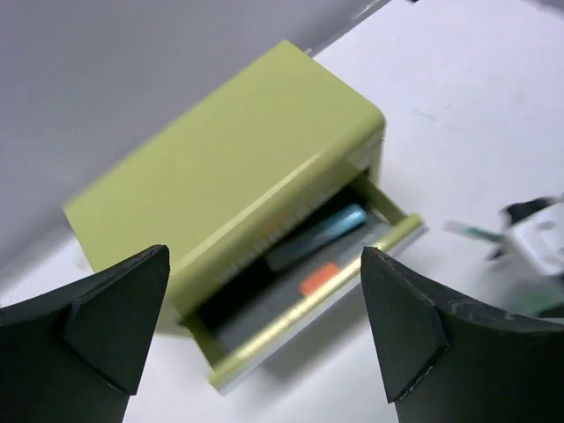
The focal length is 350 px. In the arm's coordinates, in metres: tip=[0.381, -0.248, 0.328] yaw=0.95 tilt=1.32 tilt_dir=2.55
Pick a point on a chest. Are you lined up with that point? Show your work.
Chest: at (229, 167)
Where the gripper would land, going straight down: (299, 316)
Gap right in the image ~ -0.052 m
Gap up in the image ~ 0.117 m
Image right, in the arm's axes = (cos(yaw), sin(yaw)) = (cos(0.95), sin(0.95)) = (0.582, 0.813)
Image up, in the arm's axes = (-sin(yaw), cos(yaw)) = (-0.813, 0.582)
Move = gap right * image right + gap up * image up = -0.052 * (0.582, 0.813) + 0.117 * (-0.813, 0.582) = (-0.125, 0.026) m
New position = tip + move = (0.381, -0.248) + (-0.125, 0.026) = (0.256, -0.222) m
Distance to move = sqrt((-0.125)**2 + 0.026**2) = 0.128 m
Lined up (within 0.02 m)? 0.128 >= 0.02, so no
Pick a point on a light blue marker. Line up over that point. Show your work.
Light blue marker: at (322, 233)
Where the gripper would land, going straight down: (299, 316)
Gap right in the image ~ 0.024 m
Gap up in the image ~ 0.092 m
Image right, in the arm's axes = (cos(yaw), sin(yaw)) = (cos(0.95), sin(0.95)) = (0.582, 0.813)
Image up, in the arm's axes = (-sin(yaw), cos(yaw)) = (-0.813, 0.582)
Move = gap right * image right + gap up * image up = 0.024 * (0.582, 0.813) + 0.092 * (-0.813, 0.582) = (-0.061, 0.073) m
New position = tip + move = (0.381, -0.248) + (-0.061, 0.073) = (0.320, -0.175) m
Distance to move = sqrt((-0.061)**2 + 0.073**2) = 0.095 m
Lined up already (within 0.02 m)? 0.095 >= 0.02, so no
